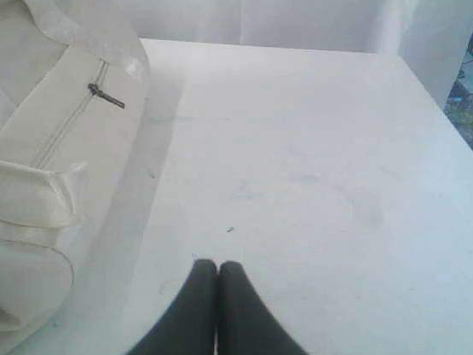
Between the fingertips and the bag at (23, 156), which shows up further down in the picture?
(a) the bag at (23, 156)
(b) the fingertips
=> b
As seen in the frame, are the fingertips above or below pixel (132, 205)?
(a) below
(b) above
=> a
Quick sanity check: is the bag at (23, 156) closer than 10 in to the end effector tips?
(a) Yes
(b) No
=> a
